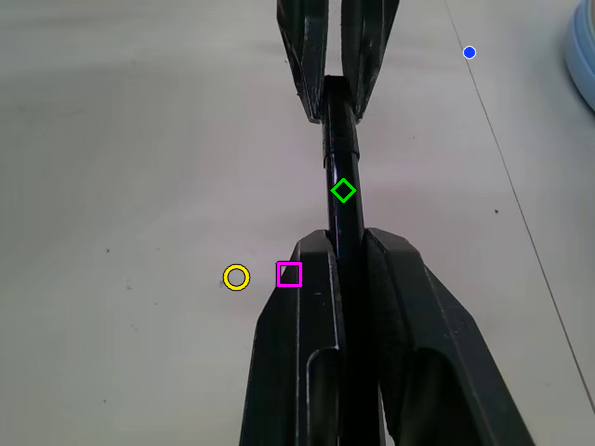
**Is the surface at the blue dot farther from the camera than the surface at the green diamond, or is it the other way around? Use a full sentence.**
Between the surface at the blue dot and the surface at the green diamond, the more distant from the lens is the surface at the blue dot.

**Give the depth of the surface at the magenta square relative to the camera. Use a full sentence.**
From the lens, the surface at the magenta square is about 2.8 inches away.

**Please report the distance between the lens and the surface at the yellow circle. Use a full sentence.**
The depth of the surface at the yellow circle is 7.8 inches.

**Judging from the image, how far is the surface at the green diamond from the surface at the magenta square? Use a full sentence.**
The segment joining the surface at the green diamond and the surface at the magenta square has a length of 1.3 inches.

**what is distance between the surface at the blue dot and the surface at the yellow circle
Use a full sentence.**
The estimated distance from the surface at the yellow circle to the surface at the blue dot is 11.1 inches.

